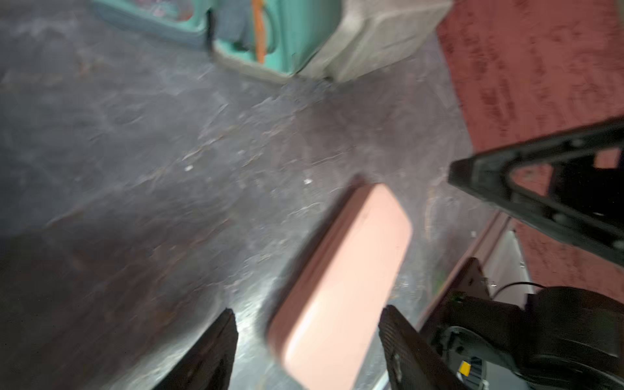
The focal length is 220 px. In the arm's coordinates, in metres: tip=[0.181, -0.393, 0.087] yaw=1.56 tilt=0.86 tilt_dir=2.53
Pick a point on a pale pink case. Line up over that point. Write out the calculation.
Pale pink case: at (323, 325)
Spot straight below the gripper: (250, 287)
Offset right in the image ≈ 0.044 m
Offset up in the image ≈ -0.024 m
Image right, in the arm's axes = (cos(yaw), sin(yaw)) = (cos(1.56), sin(1.56)) = (0.011, 1.000)
Image up, in the arm's axes = (-sin(yaw), cos(yaw)) = (-1.000, 0.011)
Move = offset right × image right + offset up × image up = 0.044 × (0.011, 1.000) + (-0.024) × (-1.000, 0.011) = (0.024, 0.044) m
Target = tip + move = (0.181, -0.393) + (0.024, 0.044) = (0.205, -0.349) m
Distance to move = √(0.024² + 0.044²) = 0.050 m
Already lined up (within 0.02 m)? 0.050 ≥ 0.02, so no
